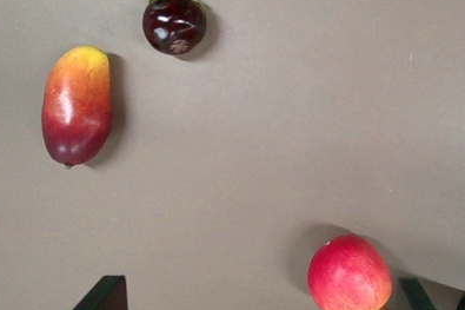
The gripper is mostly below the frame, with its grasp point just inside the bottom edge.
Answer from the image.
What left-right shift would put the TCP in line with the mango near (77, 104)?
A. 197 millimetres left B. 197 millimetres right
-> A. 197 millimetres left
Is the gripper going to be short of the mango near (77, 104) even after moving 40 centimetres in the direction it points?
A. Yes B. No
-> B. No
